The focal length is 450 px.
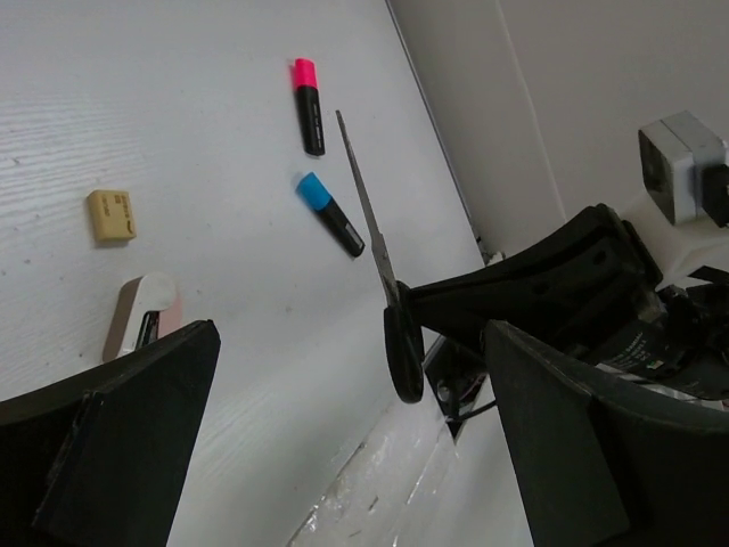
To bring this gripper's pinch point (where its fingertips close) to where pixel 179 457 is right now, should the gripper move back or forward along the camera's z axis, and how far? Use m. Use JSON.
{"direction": "back", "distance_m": 0.030}

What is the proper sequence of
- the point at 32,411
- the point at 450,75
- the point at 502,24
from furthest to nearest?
the point at 450,75
the point at 502,24
the point at 32,411

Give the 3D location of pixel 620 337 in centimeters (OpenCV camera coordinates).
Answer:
(13.4, 3.1, 23.5)

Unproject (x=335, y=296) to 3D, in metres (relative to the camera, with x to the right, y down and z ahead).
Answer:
(-0.034, 0.018, 0.468)

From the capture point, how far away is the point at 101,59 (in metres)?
0.320

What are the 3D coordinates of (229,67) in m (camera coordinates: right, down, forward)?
(-0.130, -0.200, 0.416)

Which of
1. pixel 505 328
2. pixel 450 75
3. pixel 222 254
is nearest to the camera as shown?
pixel 505 328

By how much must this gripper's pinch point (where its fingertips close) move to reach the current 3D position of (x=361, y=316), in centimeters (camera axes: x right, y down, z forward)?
(-0.1, 2.4, 34.7)

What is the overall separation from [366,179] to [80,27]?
1.058 ft

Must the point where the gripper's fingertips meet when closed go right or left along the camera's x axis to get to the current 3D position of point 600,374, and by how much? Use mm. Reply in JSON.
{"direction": "right", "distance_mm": 56}

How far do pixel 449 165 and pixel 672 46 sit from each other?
0.357 meters

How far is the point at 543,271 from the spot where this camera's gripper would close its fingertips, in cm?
15.0

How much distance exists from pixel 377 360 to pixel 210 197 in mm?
252

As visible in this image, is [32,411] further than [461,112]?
No

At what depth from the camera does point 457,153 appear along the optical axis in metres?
0.823

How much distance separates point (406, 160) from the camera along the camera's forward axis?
0.652 metres

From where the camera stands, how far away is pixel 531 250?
262 millimetres

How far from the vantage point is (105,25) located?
32.6 cm

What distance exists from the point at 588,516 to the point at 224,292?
32.4 cm

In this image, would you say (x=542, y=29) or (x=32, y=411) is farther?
(x=542, y=29)

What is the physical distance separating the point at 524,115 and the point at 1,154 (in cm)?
70.8

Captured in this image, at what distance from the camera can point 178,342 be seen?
0.120 m

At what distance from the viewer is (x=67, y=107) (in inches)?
11.59

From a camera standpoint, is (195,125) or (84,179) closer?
(84,179)

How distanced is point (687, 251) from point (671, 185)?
33mm

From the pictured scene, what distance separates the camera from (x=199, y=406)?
0.134 meters

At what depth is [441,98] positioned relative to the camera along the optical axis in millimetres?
796
